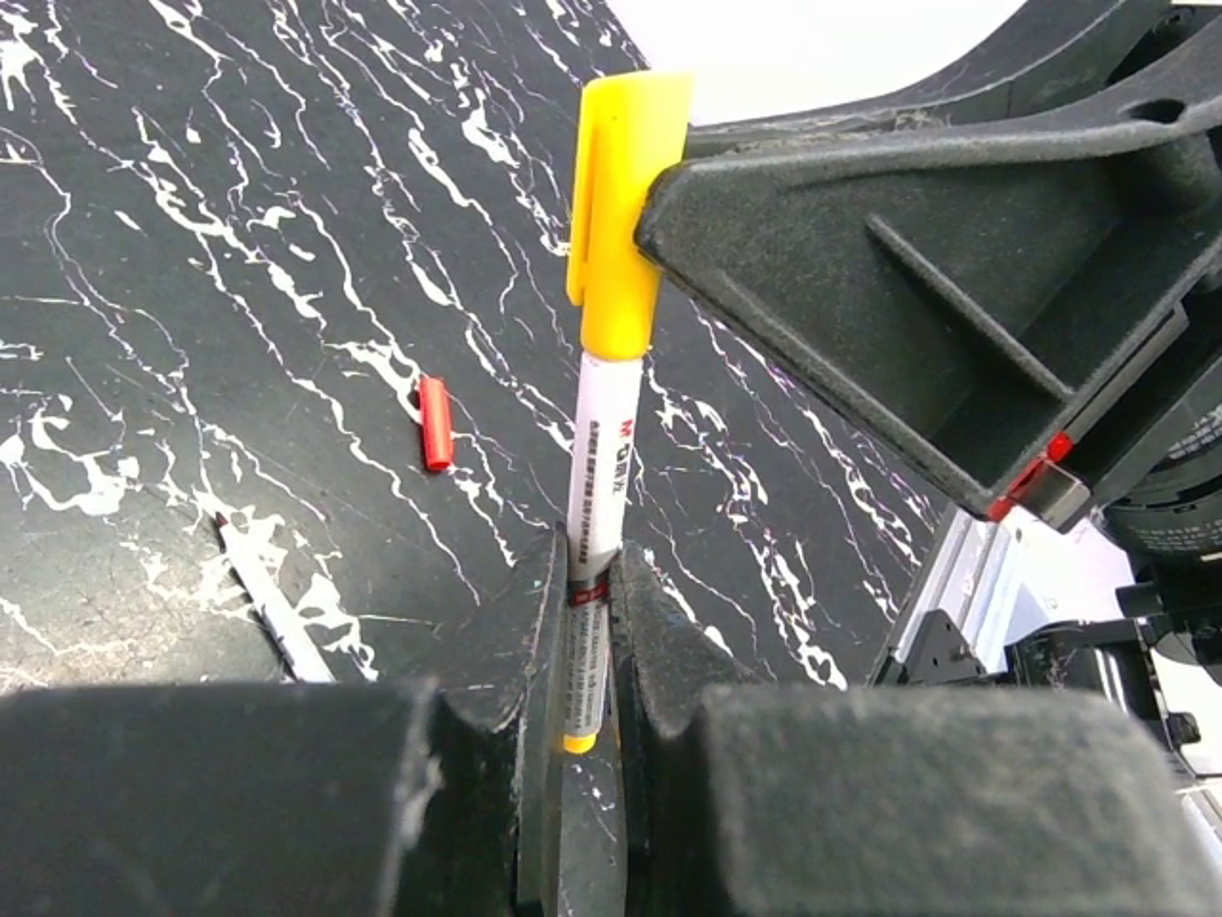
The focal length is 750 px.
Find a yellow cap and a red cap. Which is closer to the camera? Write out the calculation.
Yellow cap: pixel (634, 113), depth: about 9.6 cm
Red cap: pixel (434, 400), depth: about 34.1 cm
Depths: 9.6 < 34.1
Closer to the camera: yellow cap
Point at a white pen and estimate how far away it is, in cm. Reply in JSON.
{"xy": [308, 667], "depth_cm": 26.6}
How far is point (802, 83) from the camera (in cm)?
59.6
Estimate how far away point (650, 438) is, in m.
0.436
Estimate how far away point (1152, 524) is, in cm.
19.4
